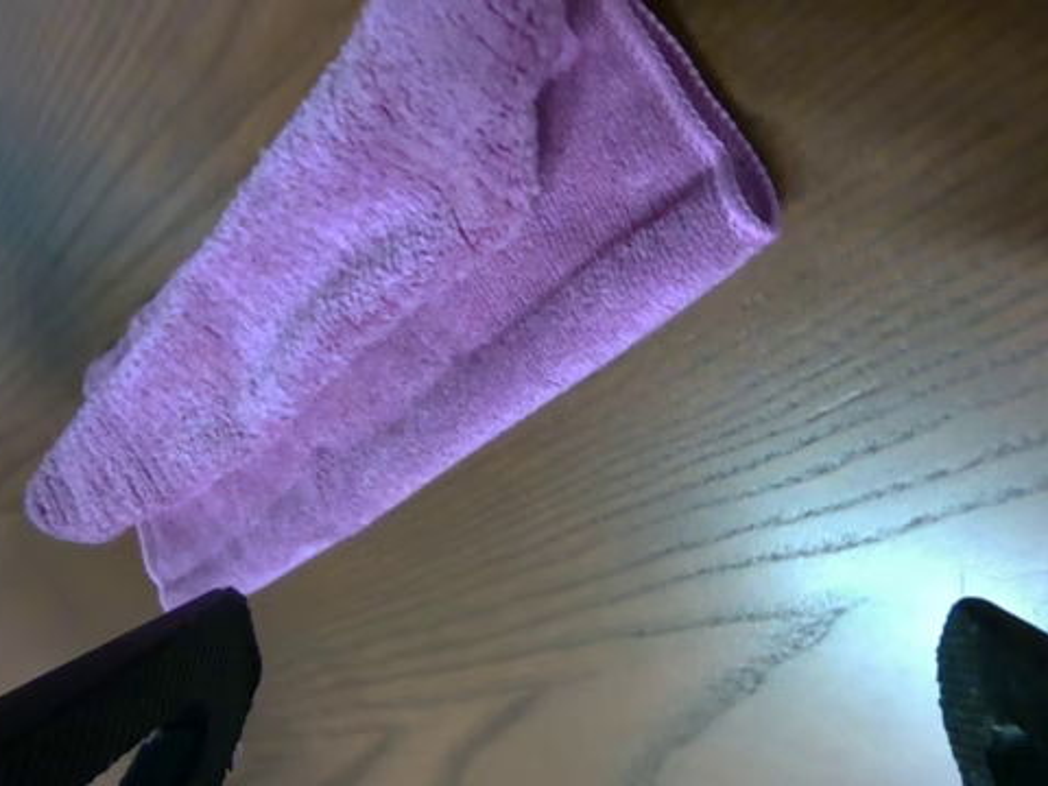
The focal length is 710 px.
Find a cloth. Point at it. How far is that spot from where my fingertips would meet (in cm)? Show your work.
Where the fingertips would meet: at (588, 650), depth ≈ 9.5 cm
Cloth: at (505, 195), depth ≈ 16.9 cm
Forward = object depth - fingertip depth = 16.9 - 9.5 = 7.4 cm
Right of the fingertips ≈ -2.0 cm
Down from the fingertips ≈ -8.1 cm
Distance = sqrt(forward^2 + right^2 + down^2) = sqrt(7.4^2 + (-2.0)^2 + (-8.1)^2) = 11.2 cm
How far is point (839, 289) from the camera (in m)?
0.155
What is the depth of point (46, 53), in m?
0.264
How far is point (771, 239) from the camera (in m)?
0.145
